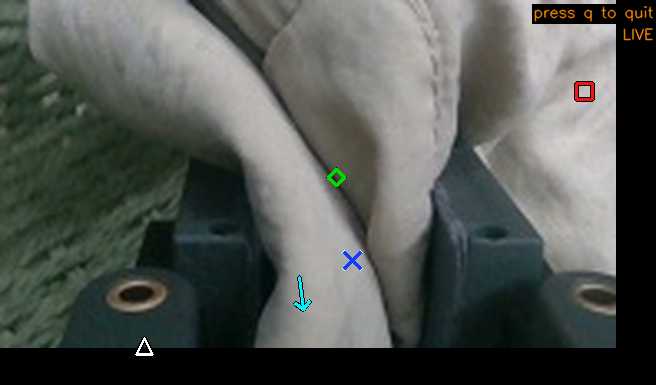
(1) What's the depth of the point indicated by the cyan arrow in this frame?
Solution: Its depth is about 8.0 cm.
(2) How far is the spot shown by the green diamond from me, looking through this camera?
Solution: The depth is 8.7 cm.
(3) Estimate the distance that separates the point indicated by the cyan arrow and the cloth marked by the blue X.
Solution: 0.9 cm
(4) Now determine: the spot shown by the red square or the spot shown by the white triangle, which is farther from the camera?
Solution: The farther one is the spot shown by the red square.
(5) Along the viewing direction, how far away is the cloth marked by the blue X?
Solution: Maybe 8.4 cm.
